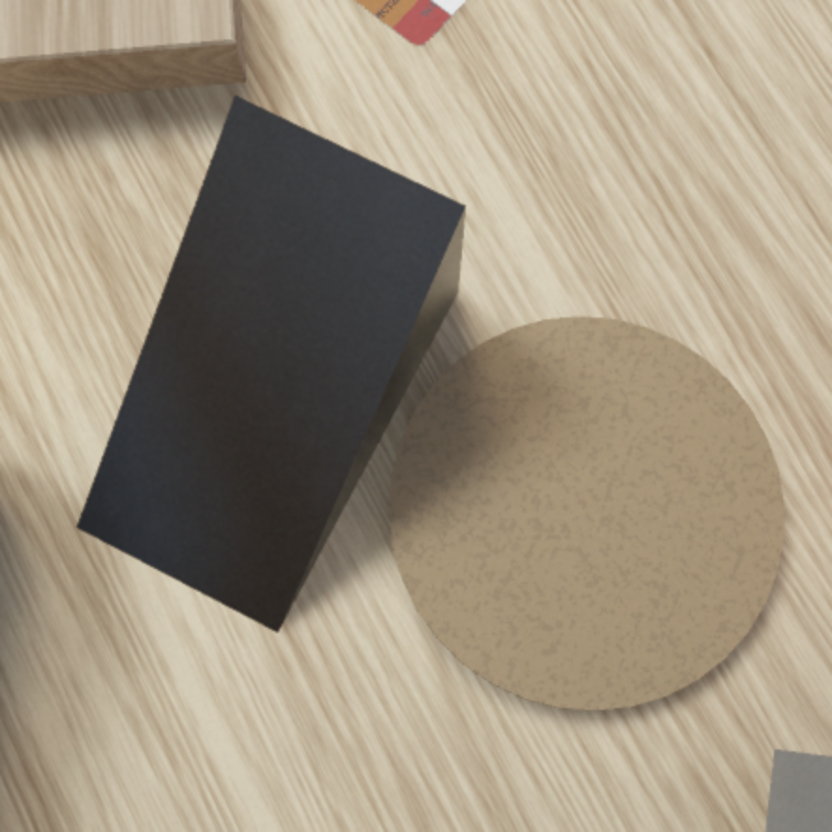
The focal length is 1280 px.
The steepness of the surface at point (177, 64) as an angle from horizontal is 90°.
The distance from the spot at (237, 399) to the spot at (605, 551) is 3.7 inches.
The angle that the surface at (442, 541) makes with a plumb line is 90°.
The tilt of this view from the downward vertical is 13°.
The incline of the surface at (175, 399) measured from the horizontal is 31°.
